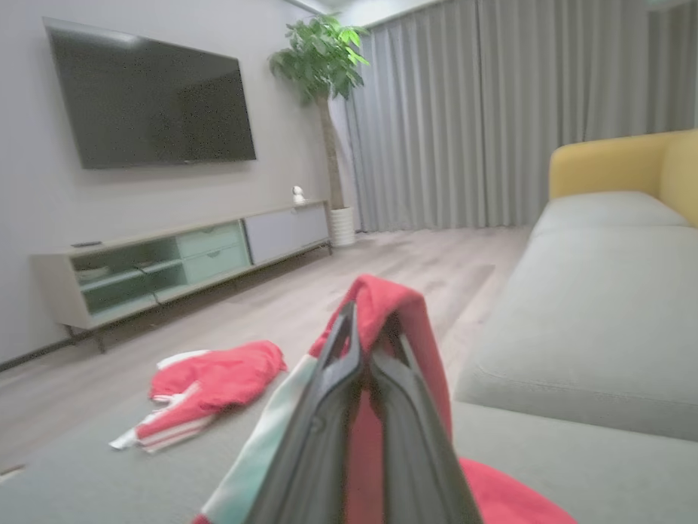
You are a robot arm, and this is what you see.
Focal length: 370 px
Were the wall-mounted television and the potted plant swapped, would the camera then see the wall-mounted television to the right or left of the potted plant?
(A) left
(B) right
(B)
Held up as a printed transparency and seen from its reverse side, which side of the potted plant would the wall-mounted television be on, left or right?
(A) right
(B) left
(A)
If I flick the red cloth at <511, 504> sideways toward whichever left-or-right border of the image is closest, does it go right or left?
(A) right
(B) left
(A)
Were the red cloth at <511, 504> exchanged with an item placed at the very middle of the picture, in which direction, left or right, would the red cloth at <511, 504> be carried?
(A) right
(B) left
(B)
